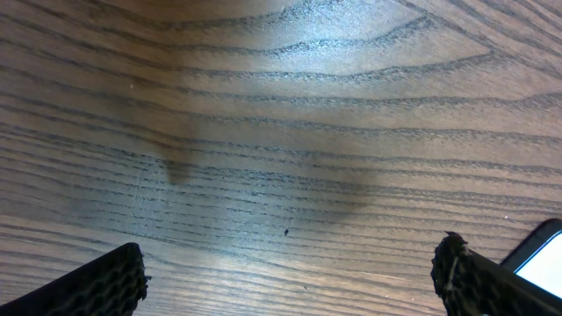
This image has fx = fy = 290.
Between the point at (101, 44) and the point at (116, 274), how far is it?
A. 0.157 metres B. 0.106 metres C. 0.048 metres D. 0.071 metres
D. 0.071 metres
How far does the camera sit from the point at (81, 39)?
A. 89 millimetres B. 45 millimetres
A. 89 millimetres
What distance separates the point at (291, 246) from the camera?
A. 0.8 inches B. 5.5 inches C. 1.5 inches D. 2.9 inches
B. 5.5 inches
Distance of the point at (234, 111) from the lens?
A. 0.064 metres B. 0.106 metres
B. 0.106 metres
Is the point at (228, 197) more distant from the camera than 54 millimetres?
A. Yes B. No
A. Yes
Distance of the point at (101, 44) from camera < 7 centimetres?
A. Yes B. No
B. No
